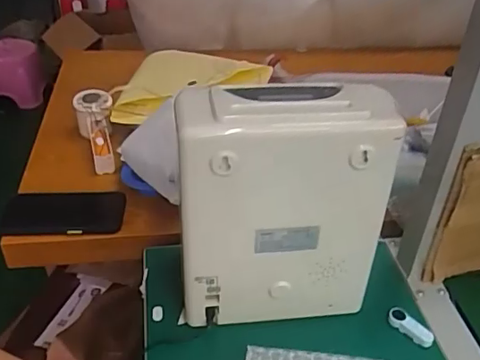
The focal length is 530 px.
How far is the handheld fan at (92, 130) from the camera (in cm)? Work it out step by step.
Endpoints: (92, 89), (96, 173)
True size ≈ 12.8 cm
Size in the image = √((96 - 92)² + (173 - 89)²) = 84 px
Distance = focal length · true size / size in the image = 530 · 12.8 / 84 = 80.8 cm
